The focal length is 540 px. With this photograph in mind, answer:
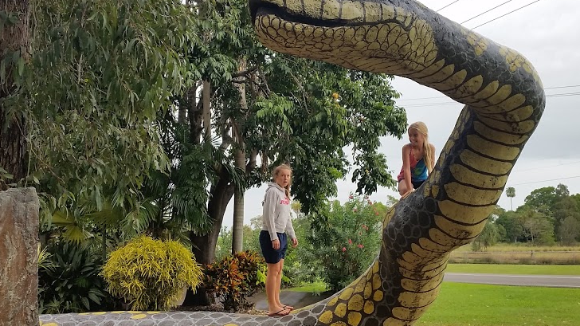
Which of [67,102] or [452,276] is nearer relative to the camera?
[67,102]

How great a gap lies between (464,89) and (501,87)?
0.22m

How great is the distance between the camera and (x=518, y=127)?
3230mm

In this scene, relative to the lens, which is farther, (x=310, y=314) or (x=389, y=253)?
(x=310, y=314)

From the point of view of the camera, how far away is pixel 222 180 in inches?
451

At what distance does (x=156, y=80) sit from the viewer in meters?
4.64

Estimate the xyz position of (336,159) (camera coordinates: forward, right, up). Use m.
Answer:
(11.14, 0.96, 0.07)

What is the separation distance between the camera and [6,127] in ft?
14.9

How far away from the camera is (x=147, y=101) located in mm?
4490

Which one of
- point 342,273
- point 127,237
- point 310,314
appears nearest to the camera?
point 310,314

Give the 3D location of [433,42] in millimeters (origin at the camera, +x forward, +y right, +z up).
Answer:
(2769, 728, 614)

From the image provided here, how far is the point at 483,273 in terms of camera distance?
2477 cm

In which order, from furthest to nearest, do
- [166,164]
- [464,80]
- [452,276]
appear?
[452,276] → [166,164] → [464,80]

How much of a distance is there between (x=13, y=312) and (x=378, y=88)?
9182mm

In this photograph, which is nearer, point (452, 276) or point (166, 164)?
point (166, 164)

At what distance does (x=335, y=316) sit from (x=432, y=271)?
100 cm

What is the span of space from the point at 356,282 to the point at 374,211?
762cm

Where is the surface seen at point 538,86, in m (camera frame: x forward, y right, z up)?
(3.19, 1.44, 0.45)

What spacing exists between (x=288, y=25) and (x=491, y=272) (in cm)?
2542

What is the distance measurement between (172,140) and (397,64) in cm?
875

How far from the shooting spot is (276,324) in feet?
15.8

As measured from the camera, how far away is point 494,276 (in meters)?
22.6

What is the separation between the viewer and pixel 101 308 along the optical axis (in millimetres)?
9029
